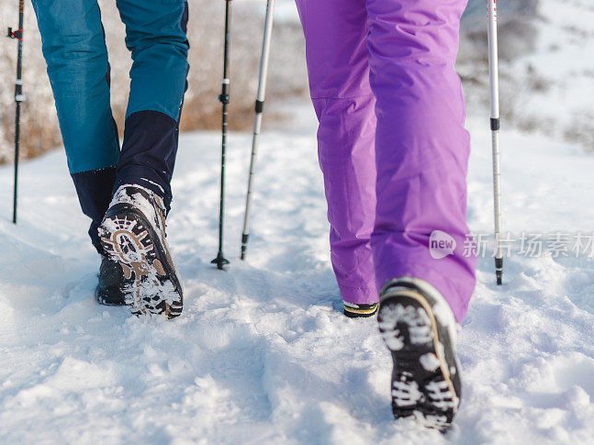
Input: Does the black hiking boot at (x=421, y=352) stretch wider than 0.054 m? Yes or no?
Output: Yes
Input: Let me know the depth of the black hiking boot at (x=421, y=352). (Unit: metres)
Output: 1.21 m
